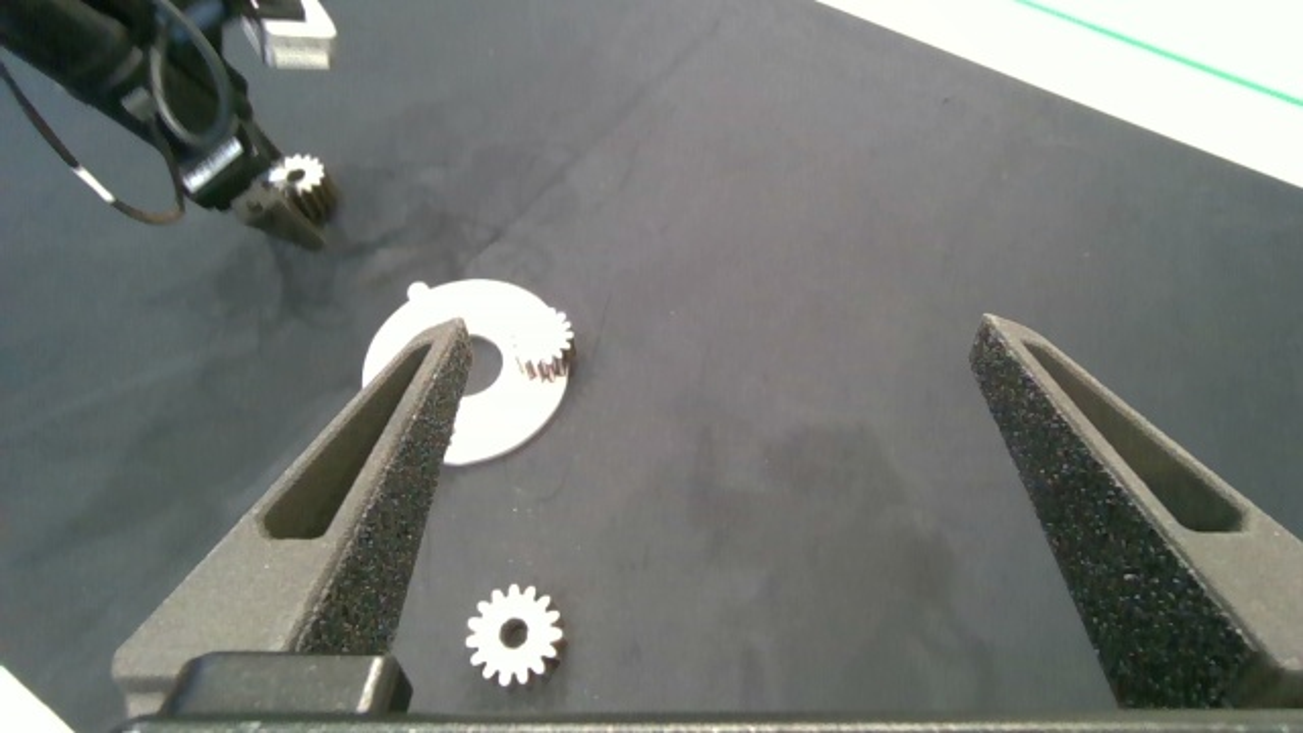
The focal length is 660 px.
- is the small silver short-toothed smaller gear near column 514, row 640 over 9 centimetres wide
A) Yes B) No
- B
